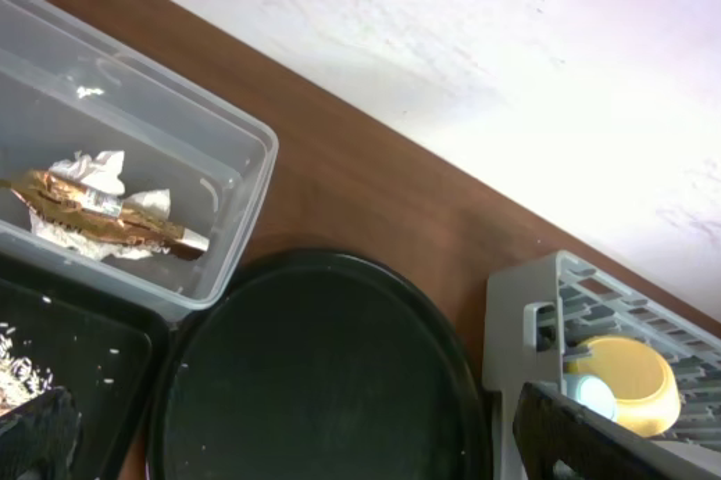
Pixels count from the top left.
Measure the sideways offset of the white tissue near column 99, row 172 from the jaws. Answer in cm.
Answer: Left: 17.2 centimeters.
For alignment with the shallow black tray near column 38, row 326, is a rightward move of the end effector required?
Answer: No.
fingertips—the golden-brown wrapper near column 107, row 219 distance? Answer in cm.
Answer: About 32.9 centimeters.
